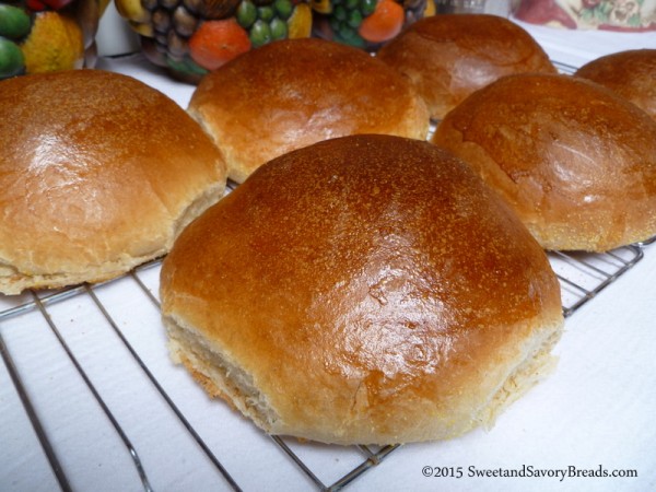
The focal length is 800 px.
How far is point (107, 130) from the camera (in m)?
0.344
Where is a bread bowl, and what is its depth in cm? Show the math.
Pixel: (302, 102)
Endpoints: (190, 110), (413, 91)
Apparent size = √((413 - 190)² + (110 - 91)²) = 224 px
True size ≈ 11.5 cm
Depth = focal length × true size / apparent size = 800 × 11.5 / 224 = 41.1 cm
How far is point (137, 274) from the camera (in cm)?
35.2
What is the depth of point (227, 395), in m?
0.296
